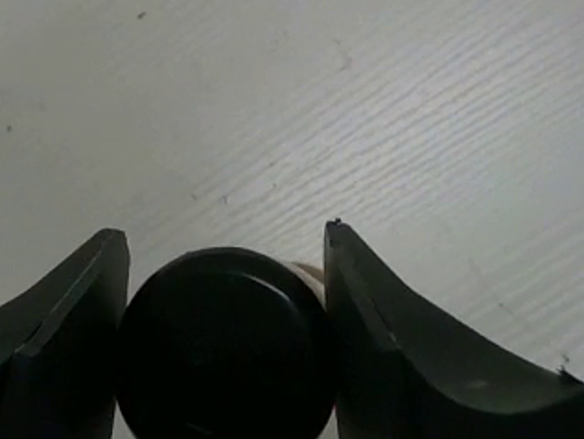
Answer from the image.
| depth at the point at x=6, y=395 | 7.3 cm |
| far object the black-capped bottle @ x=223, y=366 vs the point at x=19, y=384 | the black-capped bottle @ x=223, y=366 |
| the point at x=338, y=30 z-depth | 24.2 cm |
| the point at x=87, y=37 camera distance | 24.9 cm |
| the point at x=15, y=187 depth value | 24.6 cm |
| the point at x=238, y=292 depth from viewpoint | 11.8 cm |
